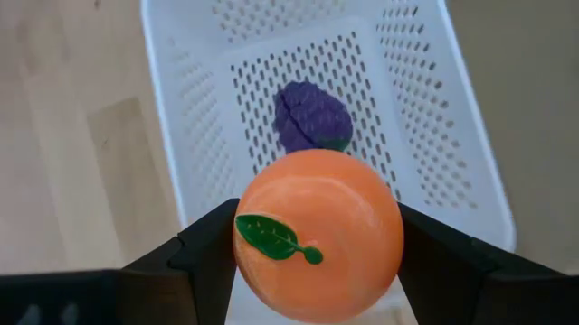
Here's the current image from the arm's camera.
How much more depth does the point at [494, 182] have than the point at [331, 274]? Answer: 6 centimetres
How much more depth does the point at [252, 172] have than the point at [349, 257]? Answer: 15 centimetres
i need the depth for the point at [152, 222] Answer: 23 centimetres
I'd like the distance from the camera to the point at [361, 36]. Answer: 23 centimetres
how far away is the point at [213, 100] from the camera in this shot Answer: 21 centimetres
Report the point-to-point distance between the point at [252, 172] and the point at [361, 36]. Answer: 13 centimetres
